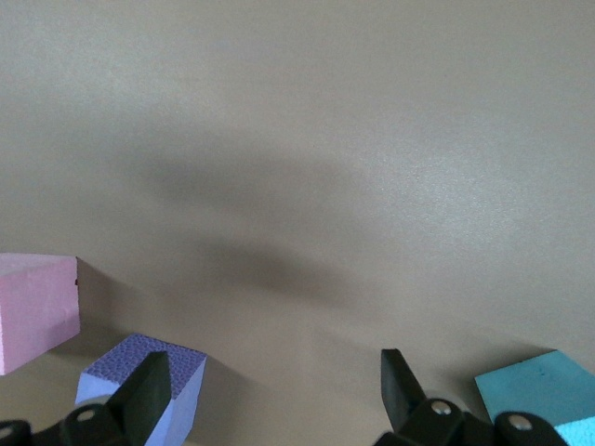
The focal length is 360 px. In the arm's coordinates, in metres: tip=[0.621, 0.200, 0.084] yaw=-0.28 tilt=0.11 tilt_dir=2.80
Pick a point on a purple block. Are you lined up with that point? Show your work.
Purple block: at (40, 320)
Spot straight below the gripper: (296, 295)
Error right in the picture ~ -0.166 m
Error up in the picture ~ -0.010 m
Picture right, in the arm's axes = (cos(yaw), sin(yaw)) = (cos(-0.28), sin(-0.28)) = (0.961, -0.276)
Picture up, in the arm's axes = (-sin(yaw), cos(yaw)) = (0.276, 0.961)
Move = error right * picture right + error up * picture up = -0.166 * (0.961, -0.276) + (-0.010) * (0.276, 0.961) = (-0.162, 0.036) m
New position = tip + move = (0.621, 0.200) + (-0.162, 0.036) = (0.459, 0.236) m
Distance to move = sqrt((-0.162)**2 + 0.036**2) = 0.166 m
Lined up (within 0.02 m)? 0.166 >= 0.02, so no
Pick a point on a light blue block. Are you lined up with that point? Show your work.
Light blue block: at (548, 386)
Spot straight below the gripper: (296, 295)
Error right in the picture ~ 0.155 m
Error up in the picture ~ -0.045 m
Picture right, in the arm's axes = (cos(yaw), sin(yaw)) = (cos(-0.28), sin(-0.28)) = (0.961, -0.276)
Picture up, in the arm's axes = (-sin(yaw), cos(yaw)) = (0.276, 0.961)
Move = error right * picture right + error up * picture up = 0.155 * (0.961, -0.276) + (-0.045) * (0.276, 0.961) = (0.137, -0.086) m
New position = tip + move = (0.621, 0.200) + (0.137, -0.086) = (0.758, 0.114) m
Distance to move = sqrt(0.137**2 + (-0.086)**2) = 0.162 m
Lined up (within 0.02 m)? 0.162 >= 0.02, so no
